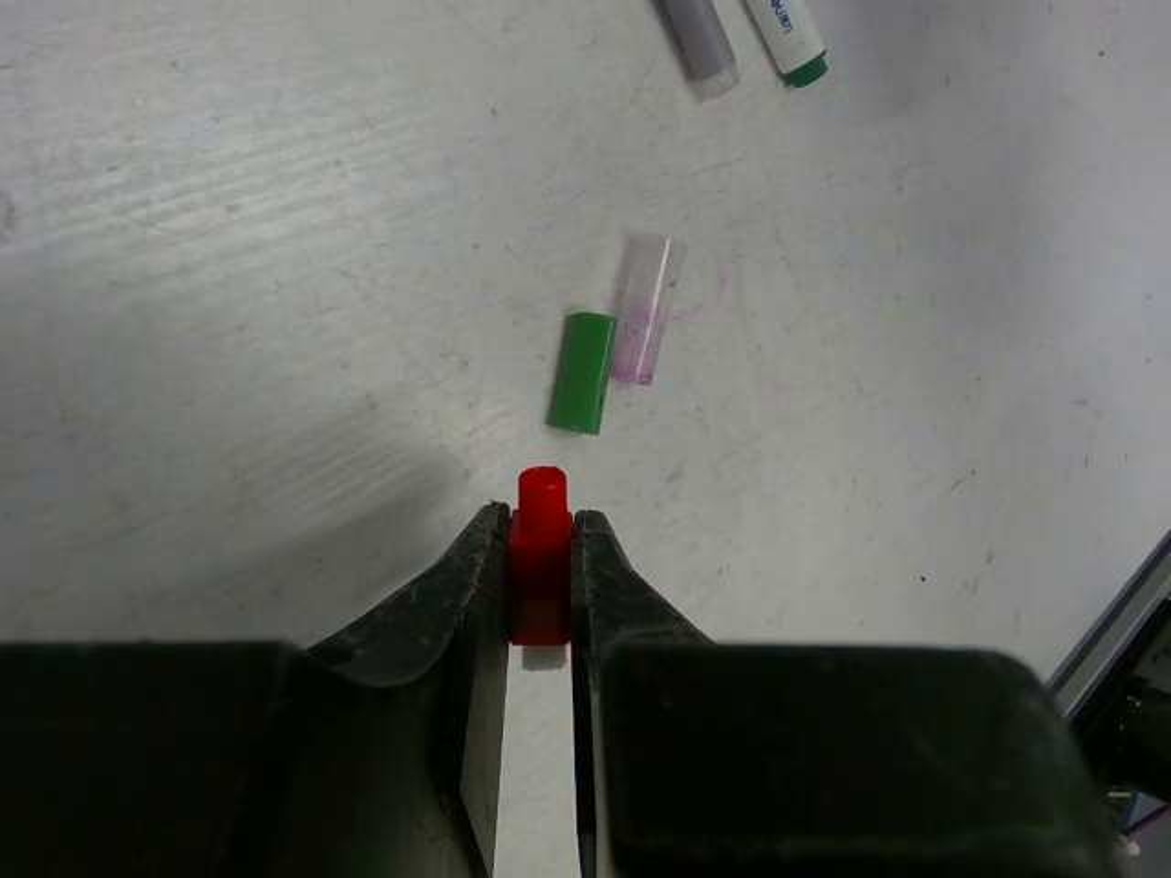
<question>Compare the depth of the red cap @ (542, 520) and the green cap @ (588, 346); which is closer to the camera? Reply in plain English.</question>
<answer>Between the red cap @ (542, 520) and the green cap @ (588, 346), the one that comes first in depth is the red cap.</answer>
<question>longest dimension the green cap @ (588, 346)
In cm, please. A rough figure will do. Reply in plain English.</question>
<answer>Measured end to end, the green cap @ (588, 346) is approximately 3 centimeters.</answer>
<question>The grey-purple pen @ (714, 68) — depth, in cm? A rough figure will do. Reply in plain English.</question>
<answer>Relative to the camera, the grey-purple pen @ (714, 68) sits at a depth of 19 centimeters.</answer>
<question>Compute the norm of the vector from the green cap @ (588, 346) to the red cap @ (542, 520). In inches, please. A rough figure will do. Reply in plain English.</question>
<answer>Taking depth into account, the green cap @ (588, 346) and the red cap @ (542, 520) are 2 inches apart.</answer>
